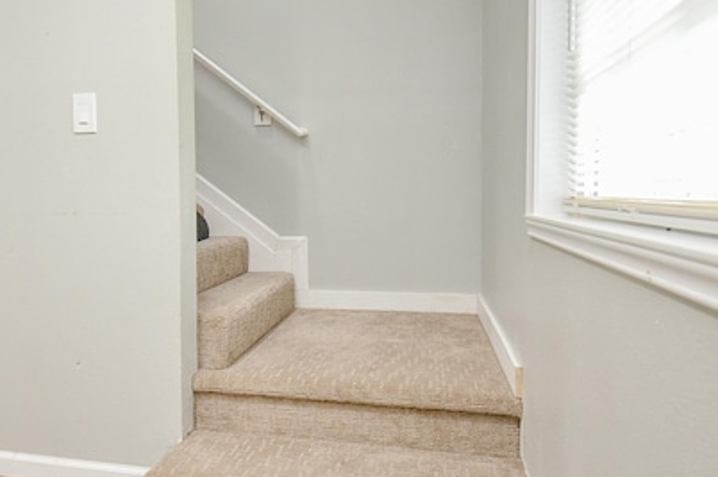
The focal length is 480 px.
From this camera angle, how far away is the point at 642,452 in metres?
0.64

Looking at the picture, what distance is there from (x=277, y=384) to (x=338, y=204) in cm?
113

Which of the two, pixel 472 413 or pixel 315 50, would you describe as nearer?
pixel 472 413

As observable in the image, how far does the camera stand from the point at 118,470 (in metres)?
1.45

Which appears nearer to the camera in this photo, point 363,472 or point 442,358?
point 363,472

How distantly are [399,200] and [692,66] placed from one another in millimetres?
1708

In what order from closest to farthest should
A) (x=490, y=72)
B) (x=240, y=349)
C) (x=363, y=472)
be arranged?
(x=363, y=472)
(x=240, y=349)
(x=490, y=72)

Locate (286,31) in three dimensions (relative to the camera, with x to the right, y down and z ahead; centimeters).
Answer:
(-37, -104, 236)

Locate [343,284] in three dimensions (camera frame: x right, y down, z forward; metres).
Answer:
(-0.09, 0.23, 2.41)

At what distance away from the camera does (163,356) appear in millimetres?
1415

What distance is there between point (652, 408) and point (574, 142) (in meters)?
0.74

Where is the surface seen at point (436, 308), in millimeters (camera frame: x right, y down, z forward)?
(360, 332, 2366)

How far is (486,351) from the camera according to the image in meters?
1.79

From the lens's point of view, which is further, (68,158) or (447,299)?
(447,299)

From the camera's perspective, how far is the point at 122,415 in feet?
4.73

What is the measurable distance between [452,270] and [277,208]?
918 mm

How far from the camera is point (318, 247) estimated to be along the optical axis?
2411 millimetres

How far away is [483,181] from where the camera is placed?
2.26m

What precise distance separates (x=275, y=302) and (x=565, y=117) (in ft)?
4.33

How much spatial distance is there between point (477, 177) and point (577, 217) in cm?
124

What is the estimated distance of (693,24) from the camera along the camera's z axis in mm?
665

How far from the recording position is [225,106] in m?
2.44

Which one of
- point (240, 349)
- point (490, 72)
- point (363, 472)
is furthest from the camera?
point (490, 72)
